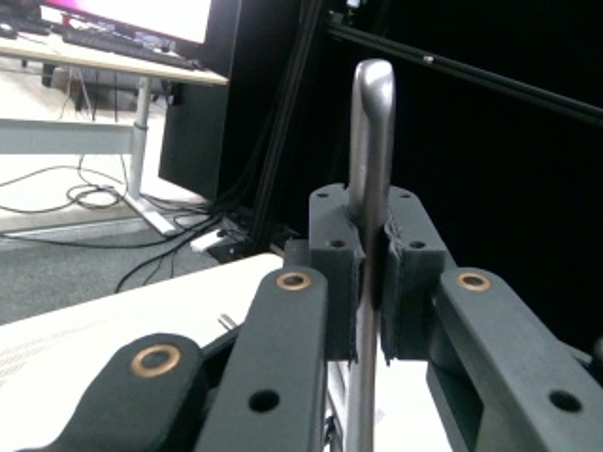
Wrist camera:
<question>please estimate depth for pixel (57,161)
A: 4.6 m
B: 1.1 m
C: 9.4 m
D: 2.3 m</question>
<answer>D</answer>
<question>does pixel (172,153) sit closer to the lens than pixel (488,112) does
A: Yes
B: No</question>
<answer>B</answer>
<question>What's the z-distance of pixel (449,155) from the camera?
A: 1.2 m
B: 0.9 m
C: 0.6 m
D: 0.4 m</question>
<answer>A</answer>
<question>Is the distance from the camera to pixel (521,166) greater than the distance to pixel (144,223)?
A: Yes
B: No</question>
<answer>B</answer>
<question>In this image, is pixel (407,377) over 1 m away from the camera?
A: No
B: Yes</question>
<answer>A</answer>
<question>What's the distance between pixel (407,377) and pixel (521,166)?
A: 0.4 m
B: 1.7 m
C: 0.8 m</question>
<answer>C</answer>
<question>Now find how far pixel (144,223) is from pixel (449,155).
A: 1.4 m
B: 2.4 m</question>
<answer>A</answer>
